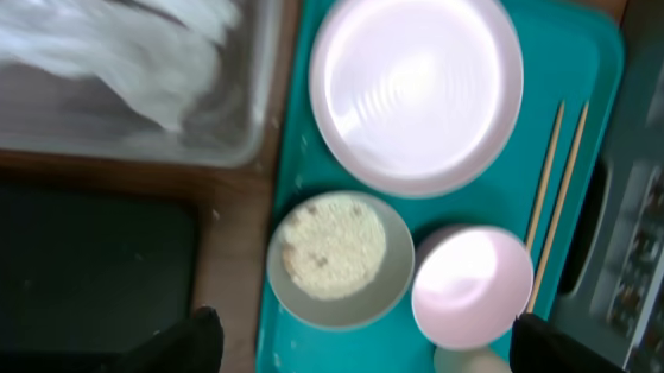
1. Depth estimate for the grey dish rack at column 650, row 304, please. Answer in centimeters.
33
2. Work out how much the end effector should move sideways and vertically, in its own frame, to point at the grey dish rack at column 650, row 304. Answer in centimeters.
24 to the right / 16 down
